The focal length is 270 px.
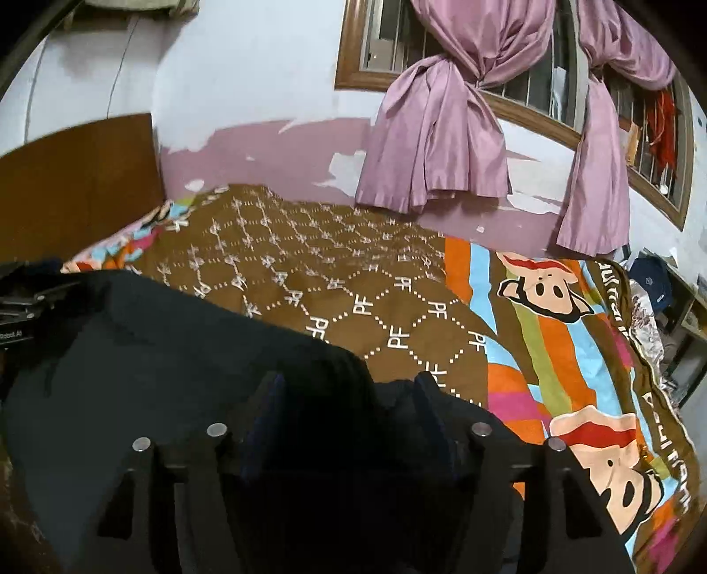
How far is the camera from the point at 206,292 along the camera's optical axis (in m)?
0.382

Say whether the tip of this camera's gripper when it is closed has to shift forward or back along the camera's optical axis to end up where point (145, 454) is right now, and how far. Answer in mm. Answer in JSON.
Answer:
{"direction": "back", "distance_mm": 74}

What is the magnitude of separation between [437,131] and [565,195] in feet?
1.748

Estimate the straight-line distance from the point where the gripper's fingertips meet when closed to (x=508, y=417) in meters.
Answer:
0.218

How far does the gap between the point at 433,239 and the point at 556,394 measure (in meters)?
0.485

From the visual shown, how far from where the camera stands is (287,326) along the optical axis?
1.164 feet

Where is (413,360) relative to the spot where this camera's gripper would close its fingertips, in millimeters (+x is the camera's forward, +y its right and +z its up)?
(176, 73, -25)

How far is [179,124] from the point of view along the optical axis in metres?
0.809

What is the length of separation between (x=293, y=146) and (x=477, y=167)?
24.52 inches

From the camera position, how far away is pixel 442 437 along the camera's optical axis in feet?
0.247

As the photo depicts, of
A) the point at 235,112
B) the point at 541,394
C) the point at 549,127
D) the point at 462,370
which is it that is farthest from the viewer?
the point at 235,112

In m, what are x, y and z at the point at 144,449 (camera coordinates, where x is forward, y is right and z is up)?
(0.057, -0.063, -0.044)

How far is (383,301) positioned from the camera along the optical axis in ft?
1.229

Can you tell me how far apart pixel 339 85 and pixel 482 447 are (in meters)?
0.989

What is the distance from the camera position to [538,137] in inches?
23.92

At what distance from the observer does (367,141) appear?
2.550 feet

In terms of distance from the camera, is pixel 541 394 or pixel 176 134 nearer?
pixel 541 394

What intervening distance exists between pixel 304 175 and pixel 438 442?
0.978 meters

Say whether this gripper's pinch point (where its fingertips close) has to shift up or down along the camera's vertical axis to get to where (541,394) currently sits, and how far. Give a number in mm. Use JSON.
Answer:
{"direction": "down", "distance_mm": 106}

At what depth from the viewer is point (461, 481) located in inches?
2.40

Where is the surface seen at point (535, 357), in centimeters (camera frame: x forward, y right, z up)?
(42.6, 35.5, -9.5)

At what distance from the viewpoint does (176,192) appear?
3.320 ft

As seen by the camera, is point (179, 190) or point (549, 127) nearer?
point (549, 127)

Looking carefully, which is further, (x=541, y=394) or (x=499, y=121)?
(x=499, y=121)

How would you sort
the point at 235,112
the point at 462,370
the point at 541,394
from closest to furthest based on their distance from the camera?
the point at 462,370
the point at 541,394
the point at 235,112

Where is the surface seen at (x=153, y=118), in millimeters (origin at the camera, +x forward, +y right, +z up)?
(787, -926, 891)

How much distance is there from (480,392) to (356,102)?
0.891 metres
